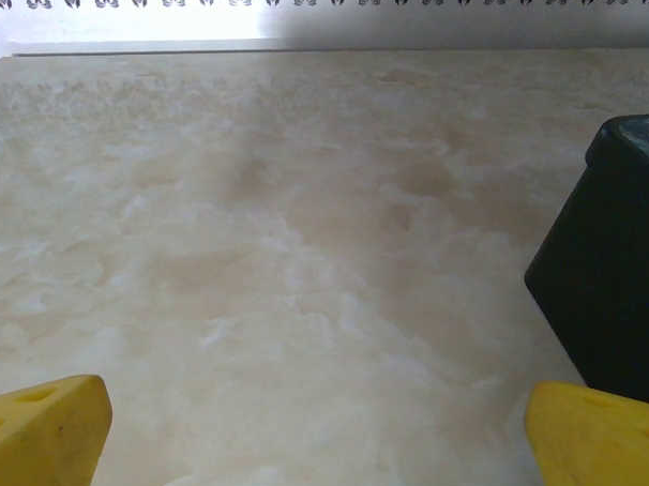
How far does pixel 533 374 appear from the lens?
7.03 inches

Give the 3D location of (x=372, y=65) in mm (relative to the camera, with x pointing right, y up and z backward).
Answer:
(43, 161, -382)

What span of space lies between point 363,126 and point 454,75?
0.405ft

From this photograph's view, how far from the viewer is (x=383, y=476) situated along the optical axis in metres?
0.150

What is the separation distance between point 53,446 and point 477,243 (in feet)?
0.680

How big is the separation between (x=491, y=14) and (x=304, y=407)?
41.3 cm

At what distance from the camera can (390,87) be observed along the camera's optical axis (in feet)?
1.162

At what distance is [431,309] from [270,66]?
0.915ft

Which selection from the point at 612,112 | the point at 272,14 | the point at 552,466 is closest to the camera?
the point at 552,466

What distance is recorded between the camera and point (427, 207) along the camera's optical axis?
0.818 feet

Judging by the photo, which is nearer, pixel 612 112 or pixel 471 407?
pixel 471 407

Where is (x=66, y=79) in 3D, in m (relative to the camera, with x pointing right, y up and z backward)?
(-0.225, 0.142, -0.359)

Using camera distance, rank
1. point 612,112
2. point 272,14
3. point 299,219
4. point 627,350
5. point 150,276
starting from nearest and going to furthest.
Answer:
point 627,350 → point 150,276 → point 299,219 → point 612,112 → point 272,14

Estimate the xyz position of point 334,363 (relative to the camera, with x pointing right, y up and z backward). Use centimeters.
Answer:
(0.4, -5.2, -18.0)

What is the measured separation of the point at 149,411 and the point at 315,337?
0.242 feet

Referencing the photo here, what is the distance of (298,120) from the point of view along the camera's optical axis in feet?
1.033

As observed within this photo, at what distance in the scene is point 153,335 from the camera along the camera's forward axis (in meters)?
0.187

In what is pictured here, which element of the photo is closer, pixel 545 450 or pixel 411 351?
pixel 545 450

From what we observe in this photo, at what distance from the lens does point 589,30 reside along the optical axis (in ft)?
1.402

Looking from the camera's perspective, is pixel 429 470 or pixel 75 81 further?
pixel 75 81

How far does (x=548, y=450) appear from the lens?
0.087 meters

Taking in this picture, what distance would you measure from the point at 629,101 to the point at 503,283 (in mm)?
250

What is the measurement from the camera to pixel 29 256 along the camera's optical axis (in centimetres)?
21.9
